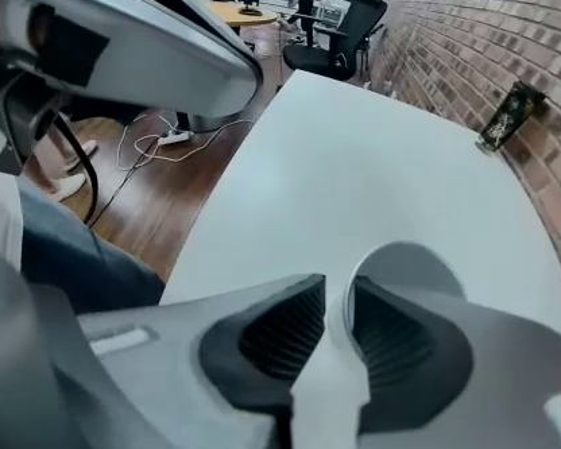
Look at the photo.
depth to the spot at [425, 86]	74.7 cm
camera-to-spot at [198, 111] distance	7.2 cm
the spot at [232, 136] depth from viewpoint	140.0 cm
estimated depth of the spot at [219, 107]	7.5 cm
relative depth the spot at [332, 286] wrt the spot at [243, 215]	-3.3 cm
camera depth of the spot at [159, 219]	109.8 cm
